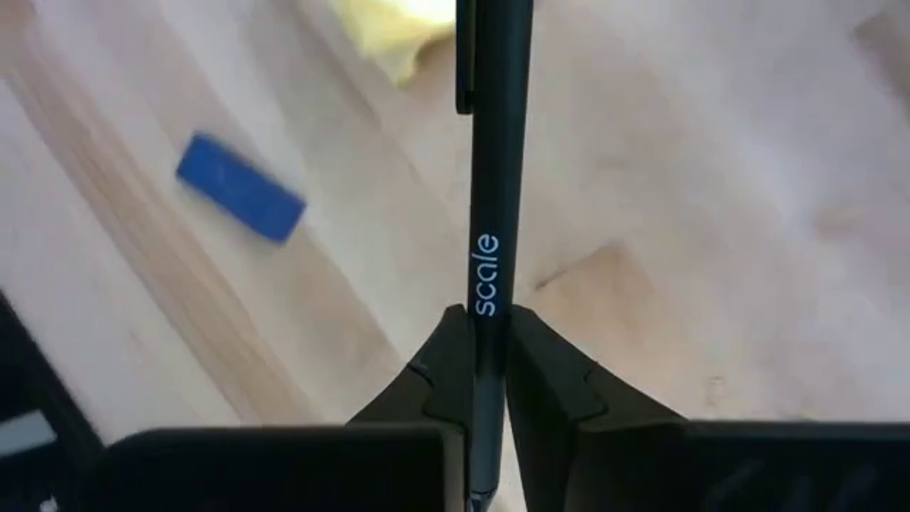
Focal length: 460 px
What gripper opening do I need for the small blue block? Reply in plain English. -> Somewhere near 1.9 cm.
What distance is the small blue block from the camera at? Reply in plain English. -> Depth: 17.6 cm.
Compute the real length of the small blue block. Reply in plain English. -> Looks like 5.2 cm.
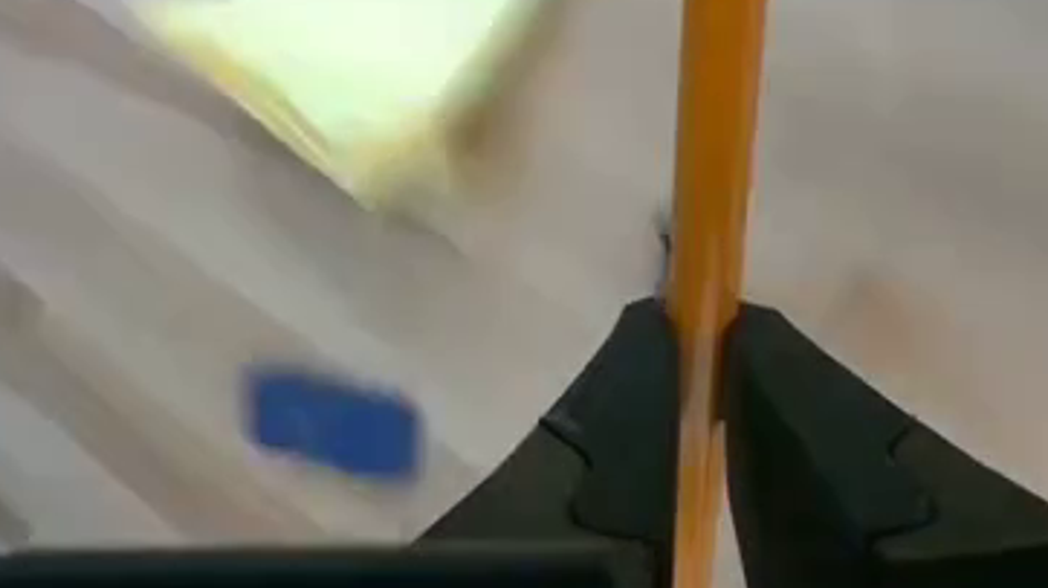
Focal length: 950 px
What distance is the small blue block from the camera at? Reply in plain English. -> Depth: 24.1 cm.
